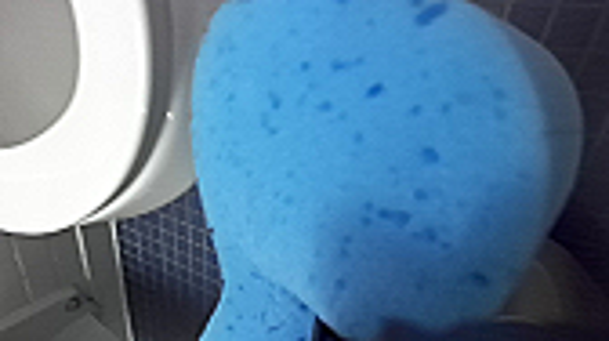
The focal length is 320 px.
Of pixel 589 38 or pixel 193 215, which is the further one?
pixel 193 215

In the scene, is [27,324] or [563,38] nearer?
[563,38]

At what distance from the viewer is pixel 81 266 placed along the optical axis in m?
0.954

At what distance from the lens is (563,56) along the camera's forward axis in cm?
40.8

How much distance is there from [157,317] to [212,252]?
444 millimetres

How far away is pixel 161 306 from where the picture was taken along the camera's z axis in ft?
3.431

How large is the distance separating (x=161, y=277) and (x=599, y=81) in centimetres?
109.5

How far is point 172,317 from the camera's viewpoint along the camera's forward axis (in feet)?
3.397

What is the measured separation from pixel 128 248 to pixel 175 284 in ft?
0.668

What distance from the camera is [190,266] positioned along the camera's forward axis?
0.905 meters

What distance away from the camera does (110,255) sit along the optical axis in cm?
103.1

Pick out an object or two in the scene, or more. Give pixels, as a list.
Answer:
- white seat (81,183)
- bright blue sponge (382,165)

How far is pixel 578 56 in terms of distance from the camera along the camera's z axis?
1.322 ft

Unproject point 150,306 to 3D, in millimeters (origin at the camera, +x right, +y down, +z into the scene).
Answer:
(-497, 456, 1078)

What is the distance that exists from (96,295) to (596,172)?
1.277 meters

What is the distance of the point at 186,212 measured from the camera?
0.833m

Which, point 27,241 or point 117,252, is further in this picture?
point 117,252

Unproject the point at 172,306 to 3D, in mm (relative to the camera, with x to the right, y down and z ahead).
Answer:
(-398, 429, 1016)
